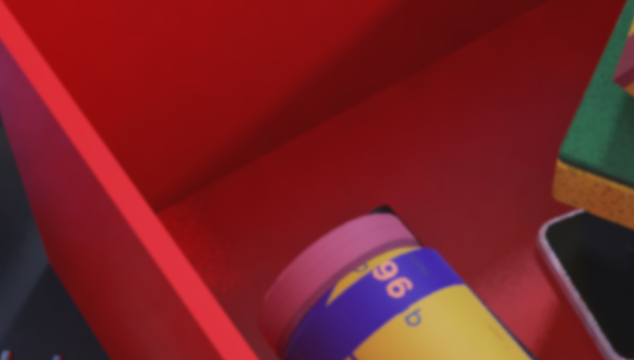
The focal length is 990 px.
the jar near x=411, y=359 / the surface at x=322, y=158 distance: 7.0 inches
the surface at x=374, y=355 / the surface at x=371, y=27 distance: 7.0 inches
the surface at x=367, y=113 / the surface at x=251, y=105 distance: 3.0 inches
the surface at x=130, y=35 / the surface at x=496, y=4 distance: 8.5 inches
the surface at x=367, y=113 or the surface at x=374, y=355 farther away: the surface at x=367, y=113
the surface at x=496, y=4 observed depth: 18.9 inches
